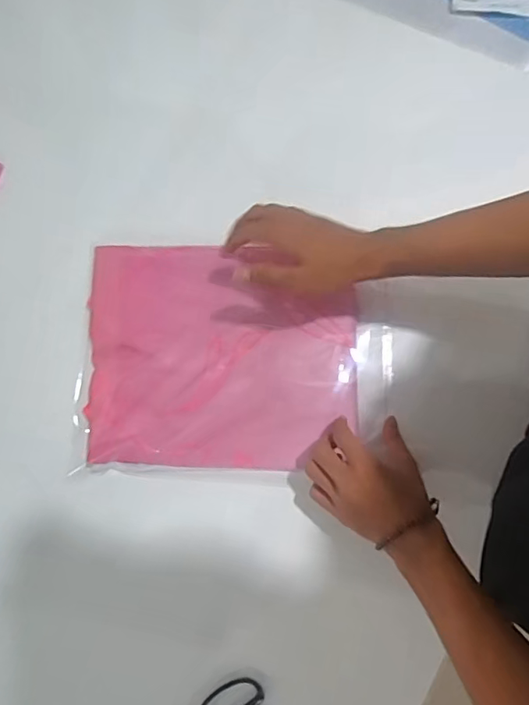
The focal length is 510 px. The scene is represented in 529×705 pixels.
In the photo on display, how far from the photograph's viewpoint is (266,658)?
547 millimetres

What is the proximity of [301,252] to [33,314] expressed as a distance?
1.342 feet

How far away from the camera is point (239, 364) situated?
596mm

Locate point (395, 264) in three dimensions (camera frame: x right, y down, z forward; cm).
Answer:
(12.5, -8.3, 48.6)

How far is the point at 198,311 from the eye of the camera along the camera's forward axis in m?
0.61

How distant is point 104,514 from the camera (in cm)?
59.0

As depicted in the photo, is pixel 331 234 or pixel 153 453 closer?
pixel 331 234

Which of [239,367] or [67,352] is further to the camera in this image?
[67,352]

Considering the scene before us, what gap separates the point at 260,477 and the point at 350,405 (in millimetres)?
133

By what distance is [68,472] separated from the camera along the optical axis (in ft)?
2.02

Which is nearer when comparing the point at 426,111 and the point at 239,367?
the point at 239,367

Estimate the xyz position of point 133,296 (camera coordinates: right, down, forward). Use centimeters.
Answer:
(-15.6, -6.6, 60.9)

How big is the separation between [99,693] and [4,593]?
6.06 inches

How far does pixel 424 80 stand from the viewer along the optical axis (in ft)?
2.25

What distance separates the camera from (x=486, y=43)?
75.4 cm

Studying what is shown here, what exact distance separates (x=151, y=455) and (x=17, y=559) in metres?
0.20

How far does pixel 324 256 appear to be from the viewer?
19.59 inches

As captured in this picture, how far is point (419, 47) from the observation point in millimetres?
672

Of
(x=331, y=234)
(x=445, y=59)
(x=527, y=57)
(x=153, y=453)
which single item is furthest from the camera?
(x=527, y=57)

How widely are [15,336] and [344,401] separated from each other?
1.479ft

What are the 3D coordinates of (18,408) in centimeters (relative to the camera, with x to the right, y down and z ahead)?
(-32.3, 7.4, 66.6)

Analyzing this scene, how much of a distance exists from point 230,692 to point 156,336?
40.0 centimetres

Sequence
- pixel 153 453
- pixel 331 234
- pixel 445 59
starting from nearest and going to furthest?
pixel 331 234 → pixel 153 453 → pixel 445 59
